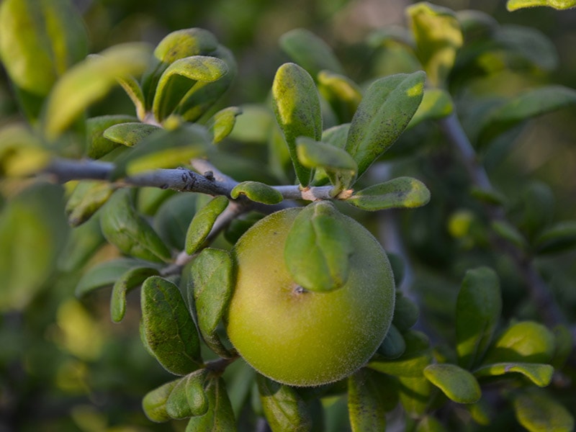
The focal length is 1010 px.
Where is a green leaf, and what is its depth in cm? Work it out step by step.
Position in the image: (297, 111)
Edges: (291, 63), (305, 186)
Apparent size = √((305 − 291)² + (186 − 63)²) = 124 px
True size ≈ 1.8 cm
Depth = focal length × true size ÷ apparent size = 1010 × 1.8 ÷ 124 = 14.7 cm
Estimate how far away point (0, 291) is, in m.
0.145
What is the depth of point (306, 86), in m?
0.150
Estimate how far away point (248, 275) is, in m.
0.141
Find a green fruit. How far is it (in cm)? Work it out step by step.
Position in the image: (306, 315)
Edges: (234, 293), (389, 323)
Apparent size = √((389 − 234)² + (323 − 293)²) = 158 px
True size ≈ 2.2 cm
Depth = focal length × true size ÷ apparent size = 1010 × 2.2 ÷ 158 = 14.1 cm
